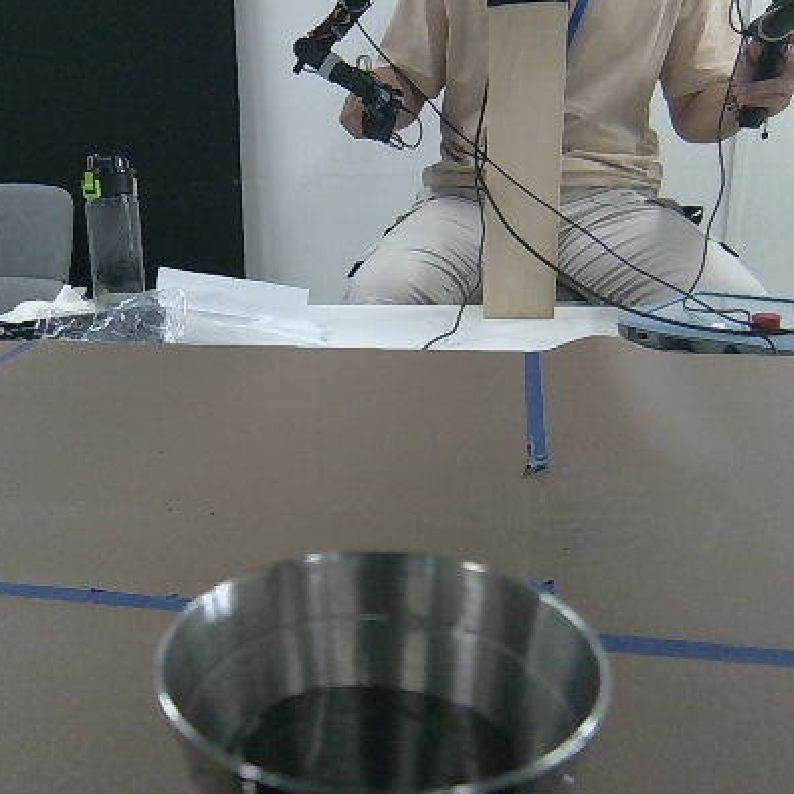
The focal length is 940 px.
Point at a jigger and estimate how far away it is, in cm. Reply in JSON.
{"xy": [384, 716], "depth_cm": 11.8}
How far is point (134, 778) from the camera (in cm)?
25.9
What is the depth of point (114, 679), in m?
0.305
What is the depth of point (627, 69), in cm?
158.1
